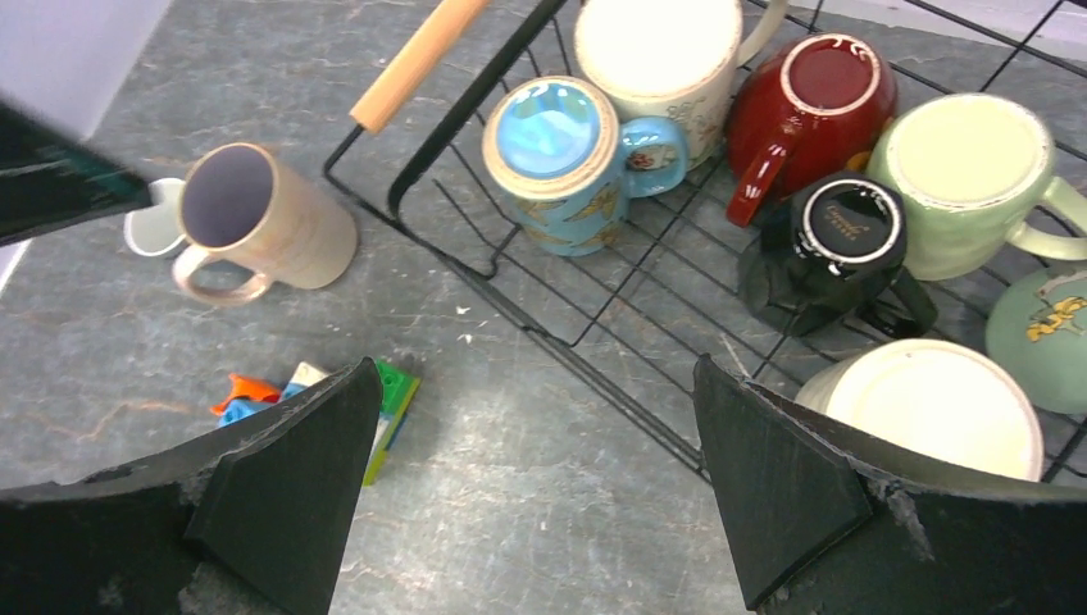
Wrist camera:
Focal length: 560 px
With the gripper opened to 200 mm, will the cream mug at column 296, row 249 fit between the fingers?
Yes.
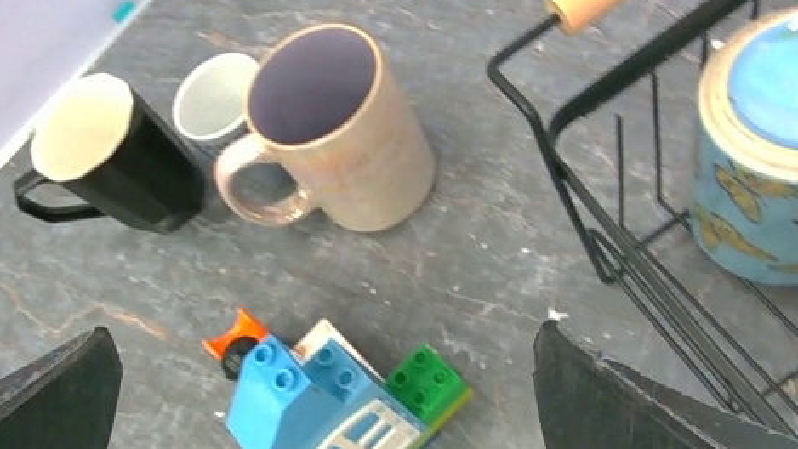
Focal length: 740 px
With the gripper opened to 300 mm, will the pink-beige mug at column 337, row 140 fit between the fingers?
Yes.
